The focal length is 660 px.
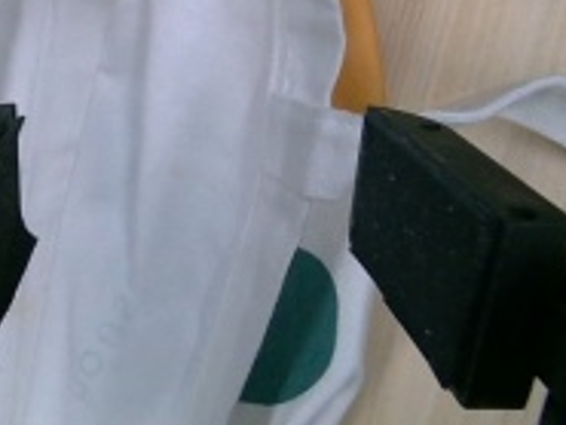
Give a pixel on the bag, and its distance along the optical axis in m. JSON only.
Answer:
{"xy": [172, 169], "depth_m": 0.215}

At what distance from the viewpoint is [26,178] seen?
0.243 meters

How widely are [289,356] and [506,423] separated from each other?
0.283 feet

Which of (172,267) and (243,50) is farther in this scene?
(172,267)

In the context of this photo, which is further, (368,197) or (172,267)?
(172,267)

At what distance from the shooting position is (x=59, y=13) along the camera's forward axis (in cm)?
23.7

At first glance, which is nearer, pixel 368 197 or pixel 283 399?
pixel 368 197

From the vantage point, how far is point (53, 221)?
242 millimetres

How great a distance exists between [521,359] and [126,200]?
168 millimetres

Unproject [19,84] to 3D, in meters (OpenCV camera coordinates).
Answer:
(-0.101, -0.049, 0.239)

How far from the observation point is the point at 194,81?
206mm

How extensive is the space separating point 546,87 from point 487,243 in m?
0.137

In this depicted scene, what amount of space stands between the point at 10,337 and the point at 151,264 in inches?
2.72

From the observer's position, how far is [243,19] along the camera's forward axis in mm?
198

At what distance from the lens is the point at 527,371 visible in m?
0.090

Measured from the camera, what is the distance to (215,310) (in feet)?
0.682

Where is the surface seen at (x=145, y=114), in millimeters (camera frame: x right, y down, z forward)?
(-45, -32, 212)

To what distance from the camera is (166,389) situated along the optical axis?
0.231 meters
